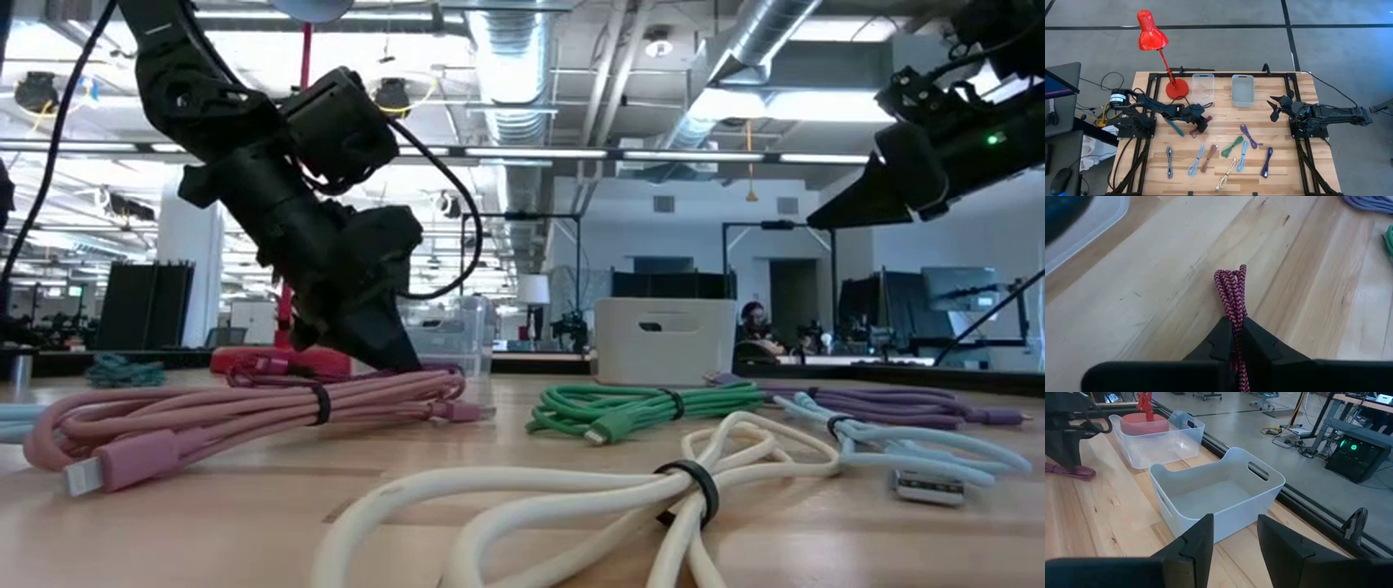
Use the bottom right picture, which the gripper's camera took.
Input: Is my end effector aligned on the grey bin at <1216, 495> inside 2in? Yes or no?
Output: No
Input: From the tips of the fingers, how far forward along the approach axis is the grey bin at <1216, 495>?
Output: 0.241m
